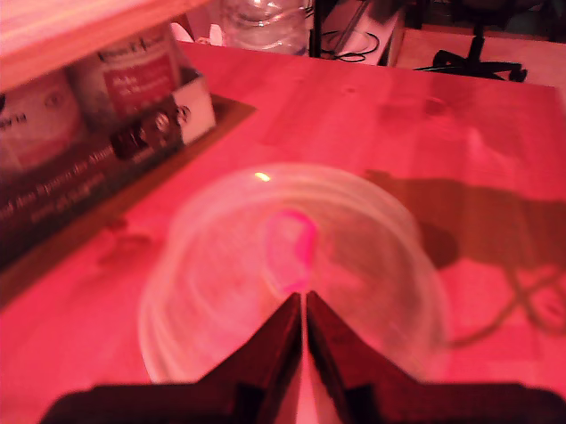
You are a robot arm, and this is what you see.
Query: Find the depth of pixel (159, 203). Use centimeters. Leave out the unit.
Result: 33.2
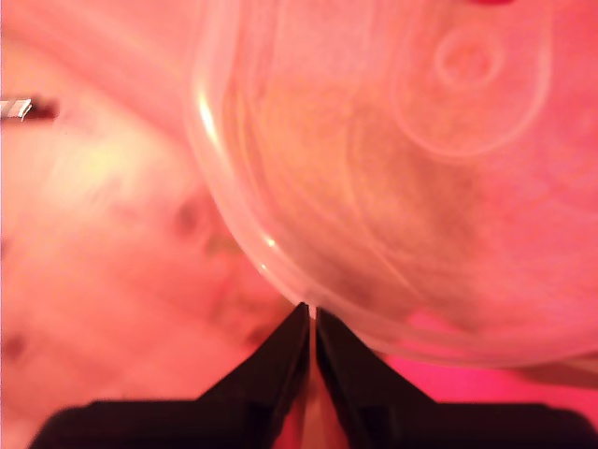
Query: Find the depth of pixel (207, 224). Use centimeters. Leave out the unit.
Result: 32.0
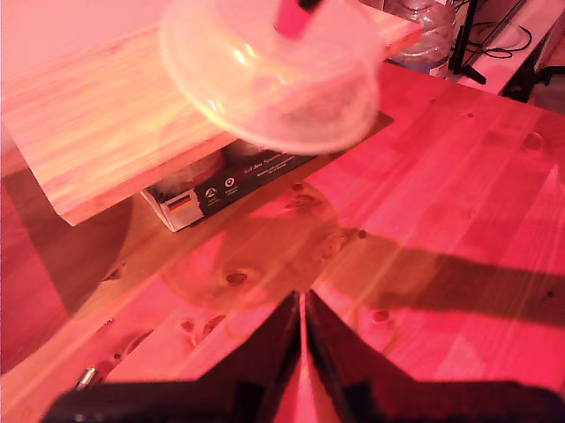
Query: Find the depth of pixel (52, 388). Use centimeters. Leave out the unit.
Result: 37.3
